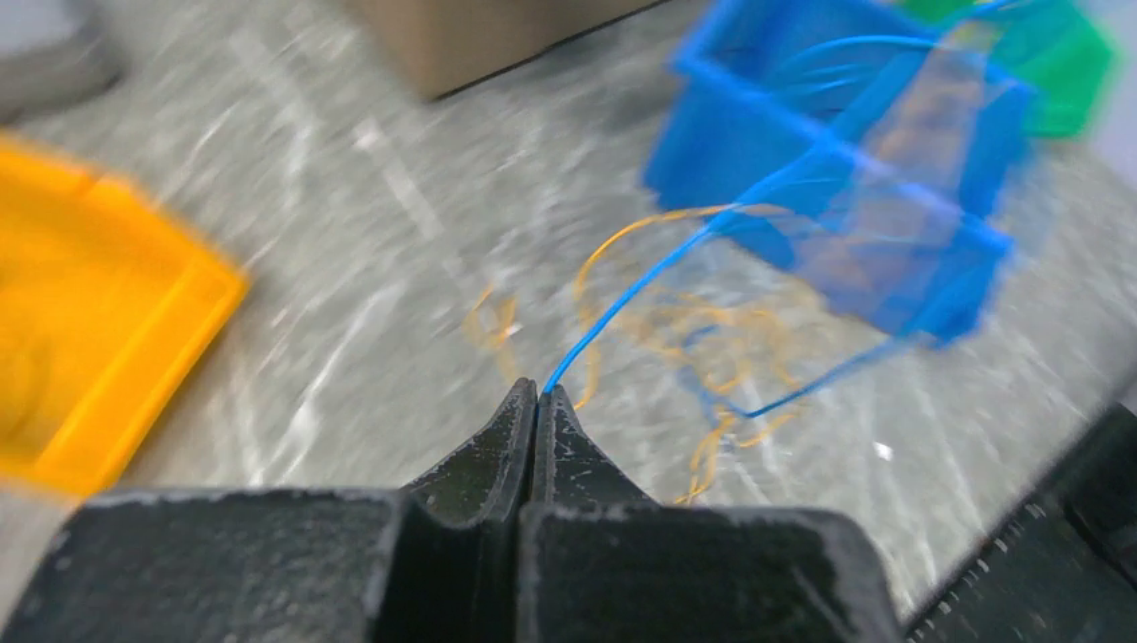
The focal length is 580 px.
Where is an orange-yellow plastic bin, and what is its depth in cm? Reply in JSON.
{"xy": [120, 295], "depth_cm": 29.9}
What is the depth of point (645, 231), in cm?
39.3
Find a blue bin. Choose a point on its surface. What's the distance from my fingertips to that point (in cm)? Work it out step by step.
Where the fingertips would meet: pixel (543, 393), depth ≈ 14.9 cm
Blue bin: pixel (744, 127), depth ≈ 31.9 cm
Forward = object depth − fingertip depth = 31.9 − 14.9 = 17.0 cm
Right of the fingertips ≈ 10.4 cm
Down from the fingertips ≈ -12.7 cm
Distance = √(forward² + right² + down²) = √(17.0² + 10.4² + (-12.7)²) = 23.6 cm
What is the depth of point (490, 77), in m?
0.421
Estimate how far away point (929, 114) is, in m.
0.396
